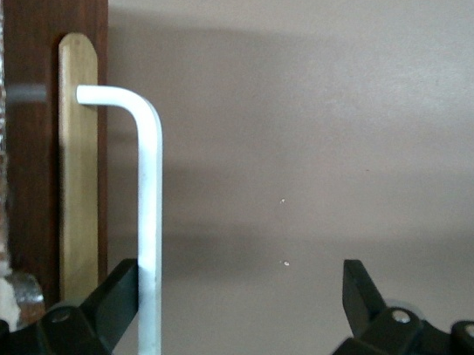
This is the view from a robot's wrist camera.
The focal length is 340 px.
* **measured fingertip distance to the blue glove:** no blue glove in view
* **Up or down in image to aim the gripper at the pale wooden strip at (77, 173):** up
